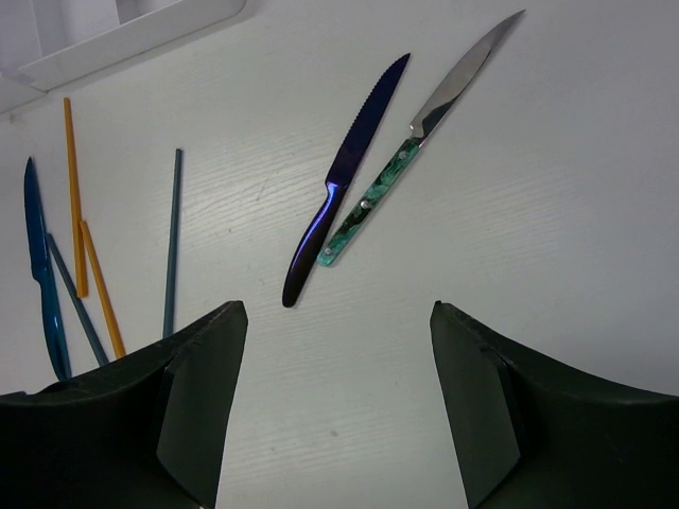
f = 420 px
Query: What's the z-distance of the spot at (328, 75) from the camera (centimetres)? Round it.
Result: 33
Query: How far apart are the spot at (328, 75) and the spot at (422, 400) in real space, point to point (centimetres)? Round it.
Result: 26
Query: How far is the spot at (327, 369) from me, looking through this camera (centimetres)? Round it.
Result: 32
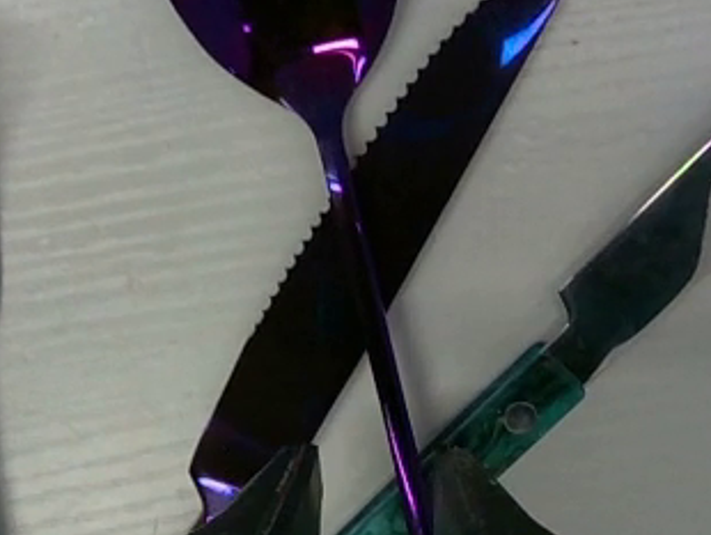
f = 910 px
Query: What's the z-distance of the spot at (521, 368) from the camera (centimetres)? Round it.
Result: 16
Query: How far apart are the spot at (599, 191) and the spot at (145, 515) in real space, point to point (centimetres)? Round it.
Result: 11
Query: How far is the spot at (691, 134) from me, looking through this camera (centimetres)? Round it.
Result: 16
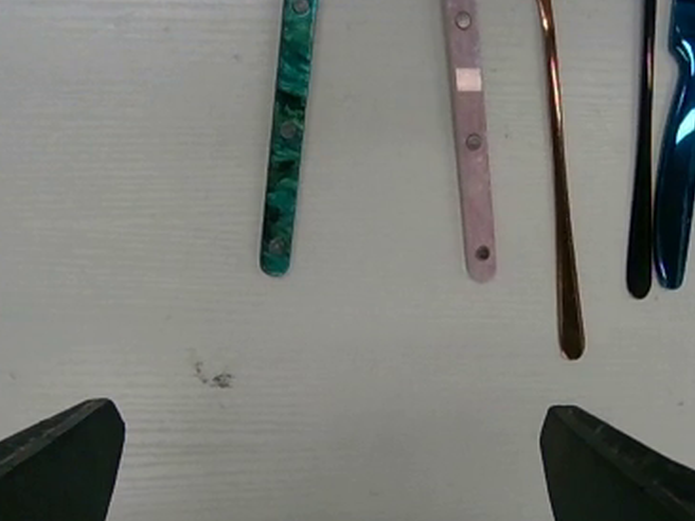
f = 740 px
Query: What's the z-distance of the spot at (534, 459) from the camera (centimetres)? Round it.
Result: 33
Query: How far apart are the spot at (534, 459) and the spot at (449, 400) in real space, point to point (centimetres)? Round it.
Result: 5
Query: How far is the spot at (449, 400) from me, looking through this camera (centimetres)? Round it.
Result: 32
